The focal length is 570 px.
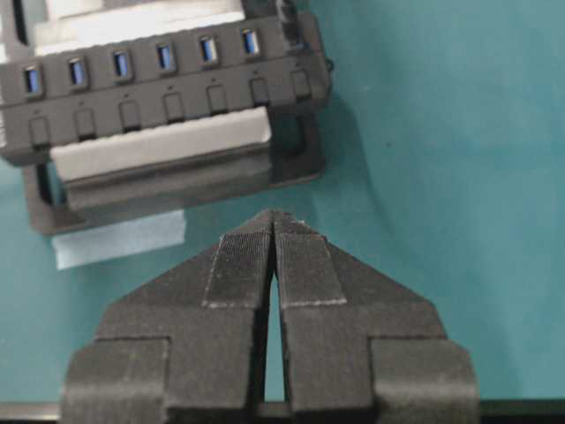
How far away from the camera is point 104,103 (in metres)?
0.268

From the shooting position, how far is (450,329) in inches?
12.34

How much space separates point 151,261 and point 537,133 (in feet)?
0.764

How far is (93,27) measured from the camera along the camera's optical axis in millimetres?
275

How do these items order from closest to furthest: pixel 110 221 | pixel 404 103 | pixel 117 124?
1. pixel 117 124
2. pixel 110 221
3. pixel 404 103

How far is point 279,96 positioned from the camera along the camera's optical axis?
0.274m

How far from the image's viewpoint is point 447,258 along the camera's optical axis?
1.050ft

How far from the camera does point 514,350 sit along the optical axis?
0.313 metres

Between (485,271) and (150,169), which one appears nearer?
(150,169)

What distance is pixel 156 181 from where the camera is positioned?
0.892 feet

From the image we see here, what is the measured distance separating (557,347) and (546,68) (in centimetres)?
16.3

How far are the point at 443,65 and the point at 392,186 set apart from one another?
0.081 meters

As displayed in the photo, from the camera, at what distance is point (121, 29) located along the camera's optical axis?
0.276 metres

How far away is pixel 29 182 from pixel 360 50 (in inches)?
7.90

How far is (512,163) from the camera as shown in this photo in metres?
0.331

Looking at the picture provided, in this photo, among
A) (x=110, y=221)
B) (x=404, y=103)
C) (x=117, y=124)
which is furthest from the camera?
(x=404, y=103)

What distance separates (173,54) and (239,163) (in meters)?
0.060

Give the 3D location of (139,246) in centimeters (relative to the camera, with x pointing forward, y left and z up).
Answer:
(31.3, 7.6, -1.5)

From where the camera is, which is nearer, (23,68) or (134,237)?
(23,68)

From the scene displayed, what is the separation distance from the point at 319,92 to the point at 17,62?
0.143 metres

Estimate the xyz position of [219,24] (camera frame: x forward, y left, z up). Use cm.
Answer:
(27.9, 2.9, 9.5)

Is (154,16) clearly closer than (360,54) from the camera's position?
Yes

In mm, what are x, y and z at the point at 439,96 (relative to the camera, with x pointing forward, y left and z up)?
(336, -94, 72)
